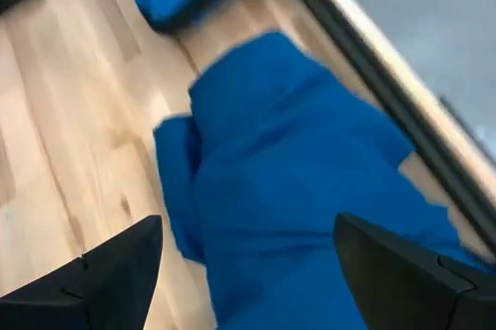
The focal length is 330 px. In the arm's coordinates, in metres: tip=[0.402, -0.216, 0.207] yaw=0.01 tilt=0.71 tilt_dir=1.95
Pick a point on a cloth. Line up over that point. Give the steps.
Cloth: pixel (282, 156)
Spot straight below the gripper: (294, 256)
Gap right in the image ~ -0.003 m
Gap up in the image ~ 0.073 m
Image right, in the arm's axes = (cos(yaw), sin(yaw)) = (cos(0.01), sin(0.01)) = (1.000, 0.010)
Image up, in the arm's axes = (-sin(yaw), cos(yaw)) = (-0.010, 1.000)
Move = gap right * image right + gap up * image up = -0.003 * (1.000, 0.010) + 0.073 * (-0.010, 1.000) = (-0.004, 0.073) m
New position = tip + move = (0.402, -0.216) + (-0.004, 0.073) = (0.398, -0.143) m
Length of the move = sqrt((-0.004)**2 + 0.073**2) = 0.073 m
Lined up before moving (within 0.02 m)? 0.073 >= 0.02, so no
